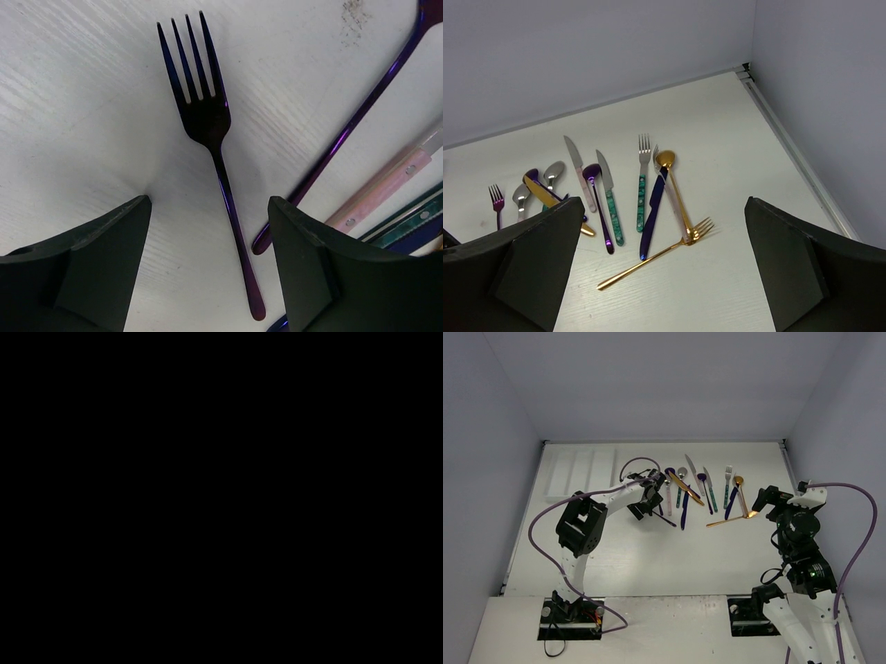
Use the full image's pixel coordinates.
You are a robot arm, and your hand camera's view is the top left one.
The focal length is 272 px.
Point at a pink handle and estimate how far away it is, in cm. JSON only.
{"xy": [388, 186], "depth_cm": 15.8}
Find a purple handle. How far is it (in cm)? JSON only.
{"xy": [353, 125], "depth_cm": 14.5}
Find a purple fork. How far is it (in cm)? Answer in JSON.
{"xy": [207, 125], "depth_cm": 13.3}
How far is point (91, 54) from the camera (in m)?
0.113
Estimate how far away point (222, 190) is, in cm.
15.2
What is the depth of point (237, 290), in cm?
19.5
